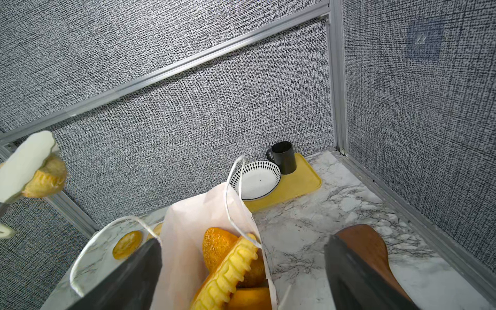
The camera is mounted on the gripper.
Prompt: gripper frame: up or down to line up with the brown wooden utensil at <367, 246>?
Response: down

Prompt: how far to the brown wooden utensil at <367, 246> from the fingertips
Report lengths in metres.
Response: 0.445

